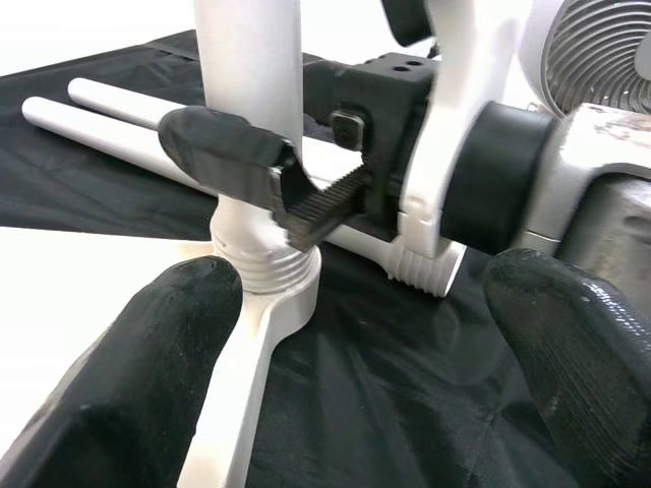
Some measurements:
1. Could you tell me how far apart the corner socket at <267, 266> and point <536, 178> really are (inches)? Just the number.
5.1
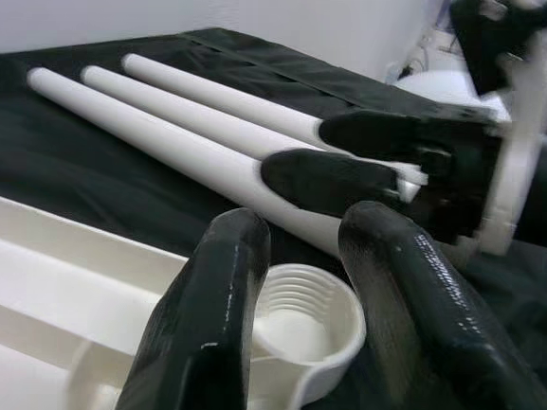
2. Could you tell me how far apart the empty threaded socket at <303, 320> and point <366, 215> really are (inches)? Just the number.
5.0
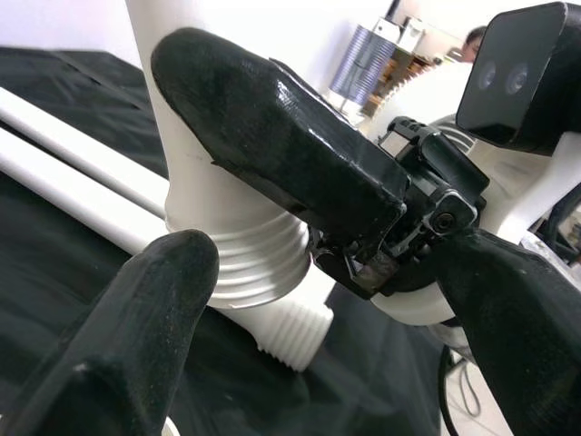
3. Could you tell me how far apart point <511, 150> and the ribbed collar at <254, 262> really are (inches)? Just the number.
3.5
